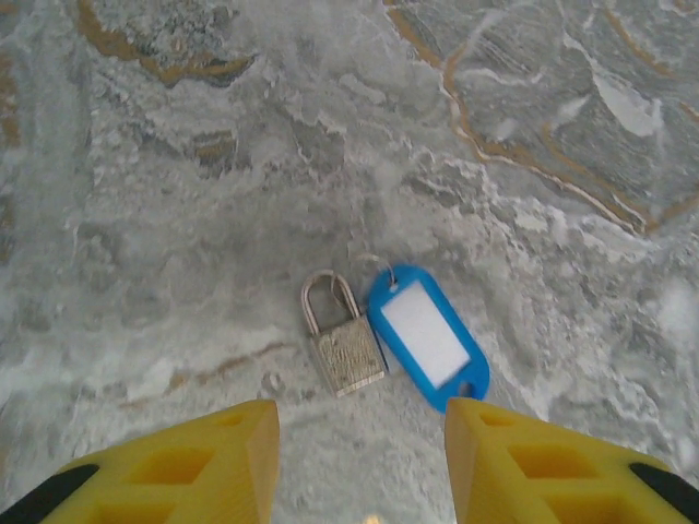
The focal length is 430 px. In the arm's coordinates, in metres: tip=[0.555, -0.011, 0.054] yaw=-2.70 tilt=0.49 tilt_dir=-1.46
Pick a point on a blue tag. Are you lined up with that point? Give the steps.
Blue tag: at (413, 317)
Going straight down, the gripper lands at: (345, 391)
Offset right in the image ≈ 0.020 m
Offset up in the image ≈ 0.021 m
Image right, in the arm's axes = (cos(yaw), sin(yaw)) = (cos(-2.70), sin(-2.70)) = (-0.904, -0.427)
Image up, in the arm's axes = (-sin(yaw), cos(yaw)) = (0.427, -0.904)
Move = offset right × image right + offset up × image up = 0.020 × (-0.904, -0.427) + 0.021 × (0.427, -0.904) = (-0.009, -0.028) m
New position = tip + move = (0.555, -0.011) + (-0.009, -0.028) = (0.546, -0.039) m
Distance to move = √((-0.009)² + (-0.028)²) = 0.029 m
Lined up (within 0.02 m)? 0.029 ≥ 0.02, so no
